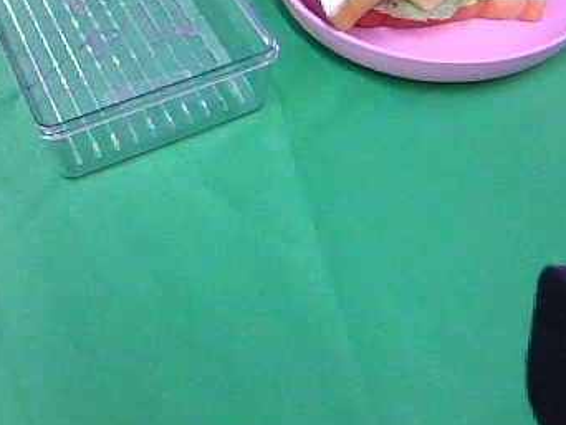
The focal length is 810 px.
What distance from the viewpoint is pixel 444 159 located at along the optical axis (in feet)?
1.49

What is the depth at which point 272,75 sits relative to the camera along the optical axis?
0.48 meters

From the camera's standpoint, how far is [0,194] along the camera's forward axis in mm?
428

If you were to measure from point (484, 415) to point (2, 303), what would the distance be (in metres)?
0.23

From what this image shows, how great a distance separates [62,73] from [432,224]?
23.0cm

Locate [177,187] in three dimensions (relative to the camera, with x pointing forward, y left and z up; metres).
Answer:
(0.435, 0.056, 0.013)

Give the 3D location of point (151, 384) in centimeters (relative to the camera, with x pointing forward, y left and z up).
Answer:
(37.6, 5.9, -7.6)

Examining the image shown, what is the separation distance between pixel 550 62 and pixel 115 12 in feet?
0.89

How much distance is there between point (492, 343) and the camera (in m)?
0.40

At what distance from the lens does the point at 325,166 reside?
0.45m

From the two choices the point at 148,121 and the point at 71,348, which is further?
the point at 148,121

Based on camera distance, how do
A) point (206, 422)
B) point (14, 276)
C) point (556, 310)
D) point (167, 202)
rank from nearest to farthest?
point (556, 310) < point (206, 422) < point (14, 276) < point (167, 202)

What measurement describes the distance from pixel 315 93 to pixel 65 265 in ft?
0.57

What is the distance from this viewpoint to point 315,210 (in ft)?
1.41

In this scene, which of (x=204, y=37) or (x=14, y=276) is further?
(x=204, y=37)

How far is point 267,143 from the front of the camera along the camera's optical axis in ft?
1.49

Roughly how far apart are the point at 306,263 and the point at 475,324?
0.277ft

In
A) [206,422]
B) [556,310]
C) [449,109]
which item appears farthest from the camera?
[449,109]

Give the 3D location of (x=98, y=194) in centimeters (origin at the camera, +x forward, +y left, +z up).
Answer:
(43.1, 9.8, 1.0)

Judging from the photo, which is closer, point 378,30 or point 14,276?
point 14,276

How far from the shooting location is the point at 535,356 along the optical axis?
0.410ft

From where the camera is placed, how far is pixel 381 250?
41.9 cm
